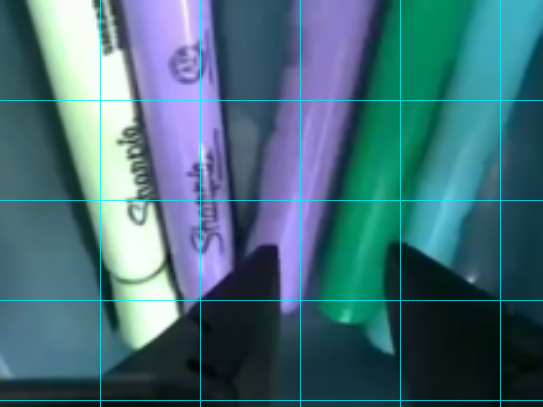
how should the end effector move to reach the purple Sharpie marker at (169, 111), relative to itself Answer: 3.6 cm left, then 2.8 cm up, then 1.8 cm forward
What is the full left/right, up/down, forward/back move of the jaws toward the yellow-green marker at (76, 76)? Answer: 5.4 cm left, then 3.6 cm up, then 1.2 cm forward
